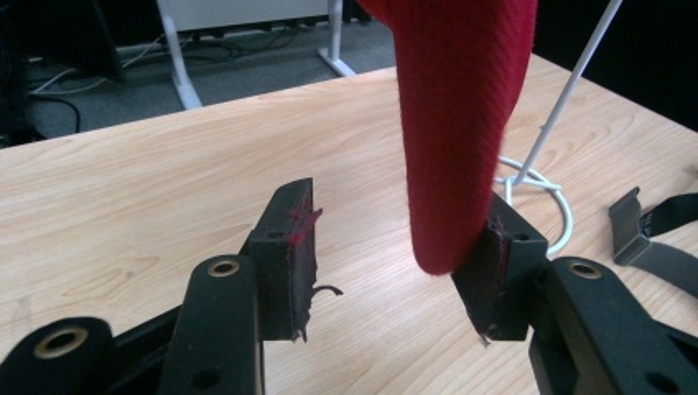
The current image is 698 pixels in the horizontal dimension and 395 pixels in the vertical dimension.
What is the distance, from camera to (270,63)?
179.6 cm

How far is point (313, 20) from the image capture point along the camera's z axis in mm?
2072

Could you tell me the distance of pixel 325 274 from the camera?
0.27 metres

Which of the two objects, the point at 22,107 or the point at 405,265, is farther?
the point at 22,107

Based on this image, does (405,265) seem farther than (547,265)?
Yes

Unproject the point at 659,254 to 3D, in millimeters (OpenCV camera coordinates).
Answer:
(244, 44, 279)

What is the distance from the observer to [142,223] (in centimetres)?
28.8

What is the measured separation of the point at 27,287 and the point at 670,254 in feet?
1.54

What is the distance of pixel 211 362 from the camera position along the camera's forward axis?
0.05 m

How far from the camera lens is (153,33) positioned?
5.550ft

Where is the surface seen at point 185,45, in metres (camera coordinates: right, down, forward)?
(-0.822, -0.765, 1.780)

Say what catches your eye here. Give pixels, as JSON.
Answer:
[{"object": "red brim", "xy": [456, 124]}]

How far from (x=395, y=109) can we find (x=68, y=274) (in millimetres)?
362

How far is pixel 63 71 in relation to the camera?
5.158 ft

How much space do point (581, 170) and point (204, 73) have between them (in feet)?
5.54

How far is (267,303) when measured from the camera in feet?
0.25

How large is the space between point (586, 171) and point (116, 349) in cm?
44.6

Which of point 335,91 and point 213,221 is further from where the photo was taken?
point 335,91
